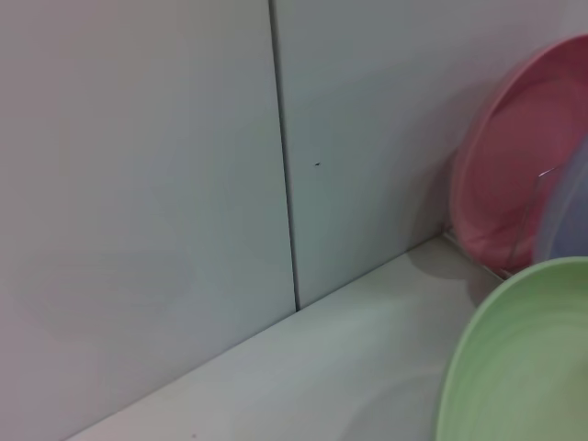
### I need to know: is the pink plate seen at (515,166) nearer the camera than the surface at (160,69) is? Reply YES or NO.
NO

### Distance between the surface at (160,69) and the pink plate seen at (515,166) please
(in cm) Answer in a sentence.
The direct distance between the surface at (160,69) and the pink plate seen at (515,166) works out to 31.6 centimeters.

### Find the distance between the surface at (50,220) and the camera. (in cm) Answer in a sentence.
From the look of it, the surface at (50,220) is 31.5 centimeters from the camera.

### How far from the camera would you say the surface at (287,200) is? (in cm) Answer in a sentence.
Looking through the camera, the surface at (287,200) is about 42.1 centimeters away.

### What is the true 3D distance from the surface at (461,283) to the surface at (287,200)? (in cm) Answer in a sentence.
Taking depth into account, the surface at (461,283) and the surface at (287,200) are 18.5 centimeters apart.

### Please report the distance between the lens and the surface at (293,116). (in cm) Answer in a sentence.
The camera sees the surface at (293,116) at a depth of 37.8 centimeters.

